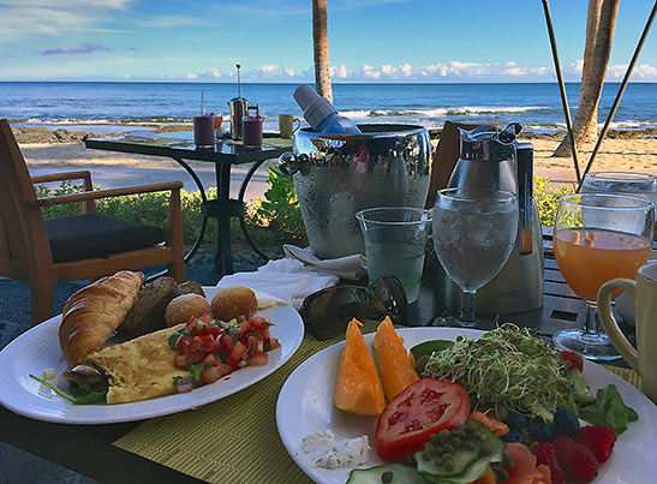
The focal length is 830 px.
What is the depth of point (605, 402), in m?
0.751
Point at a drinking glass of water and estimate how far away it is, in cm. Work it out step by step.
Pixel: (473, 239)
Endpoints: (465, 327), (478, 191)
Size in the image = sqrt((478 - 465)^2 + (327 - 191)^2) = 137 px
Physical size ≈ 14.9 cm
Distance from the camera = focal length * physical size / size in the image = 830 * 14.9 / 137 = 90.3 cm
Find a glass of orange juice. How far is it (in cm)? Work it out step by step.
Pixel: (598, 256)
Endpoints: (580, 353), (610, 195)
Size in the image = sqrt((610 - 580)^2 + (353 - 195)^2) = 161 px
Physical size ≈ 17.7 cm
Distance from the camera = focal length * physical size / size in the image = 830 * 17.7 / 161 = 91.2 cm
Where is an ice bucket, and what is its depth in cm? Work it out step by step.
Pixel: (356, 180)
Endpoints: (302, 210), (428, 138)
Size in the image = sqrt((428 - 302)^2 + (210 - 138)^2) = 145 px
Physical size ≈ 19.8 cm
Distance from the camera = focal length * physical size / size in the image = 830 * 19.8 / 145 = 113.3 cm
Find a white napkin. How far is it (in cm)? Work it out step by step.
Pixel: (281, 282)
Endpoints: (219, 281), (338, 281)
Size in the image = 338 - 219 = 119 px
Physical size ≈ 15.7 cm
Distance from the camera = focal length * physical size / size in the image = 830 * 15.7 / 119 = 109.5 cm
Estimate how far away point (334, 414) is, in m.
0.760
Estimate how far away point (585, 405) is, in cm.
76.7
